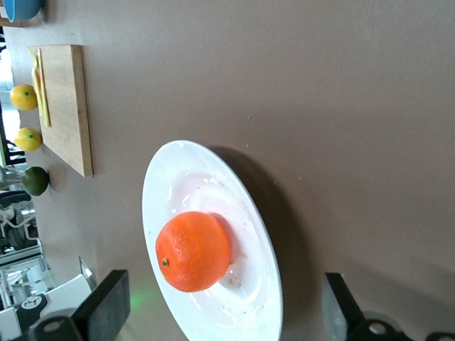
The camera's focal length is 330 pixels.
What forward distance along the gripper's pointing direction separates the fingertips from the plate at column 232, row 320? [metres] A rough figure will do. approximately 0.14m
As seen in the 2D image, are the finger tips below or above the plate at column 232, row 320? above
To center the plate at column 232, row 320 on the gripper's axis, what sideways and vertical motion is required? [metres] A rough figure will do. 0.01m to the left and 0.11m down
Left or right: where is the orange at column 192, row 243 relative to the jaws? left
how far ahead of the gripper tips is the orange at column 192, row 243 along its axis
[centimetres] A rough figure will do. approximately 12cm
